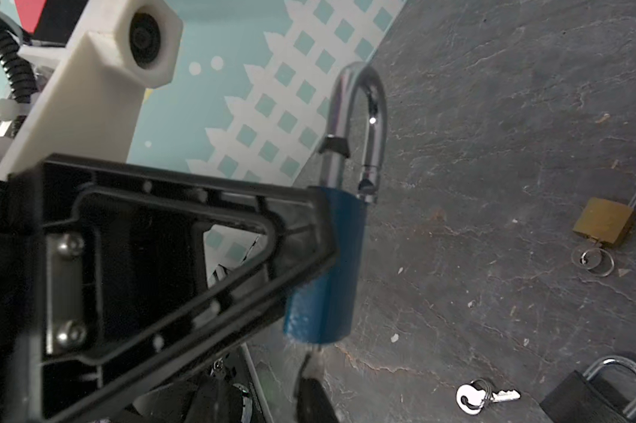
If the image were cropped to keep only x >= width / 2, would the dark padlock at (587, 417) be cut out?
No
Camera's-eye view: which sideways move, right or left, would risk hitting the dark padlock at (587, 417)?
Right
